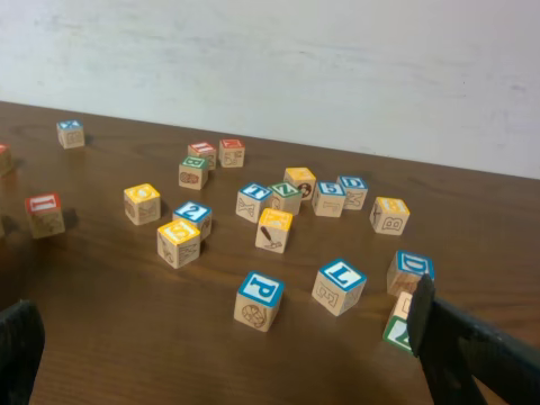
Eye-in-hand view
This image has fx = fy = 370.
- gripper advance to level with the cube seen at (258, 299): 15.1 cm.
- the cube seen at (258, 299) left/right of gripper: Right.
